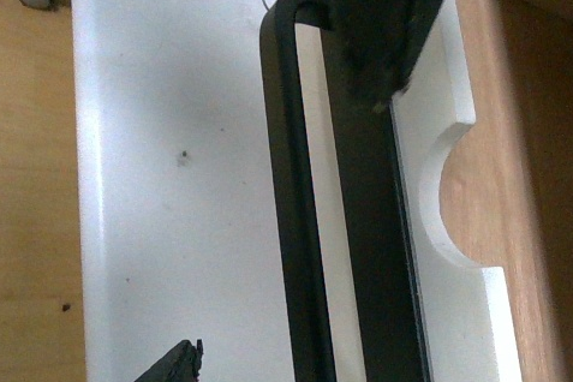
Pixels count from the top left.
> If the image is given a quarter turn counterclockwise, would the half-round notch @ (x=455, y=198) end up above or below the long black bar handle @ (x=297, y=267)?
above
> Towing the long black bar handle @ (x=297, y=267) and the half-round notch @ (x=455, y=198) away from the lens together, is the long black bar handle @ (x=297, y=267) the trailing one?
yes
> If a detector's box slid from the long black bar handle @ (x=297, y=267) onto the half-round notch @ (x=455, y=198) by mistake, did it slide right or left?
right
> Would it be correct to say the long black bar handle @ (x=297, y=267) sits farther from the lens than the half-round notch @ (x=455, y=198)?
no
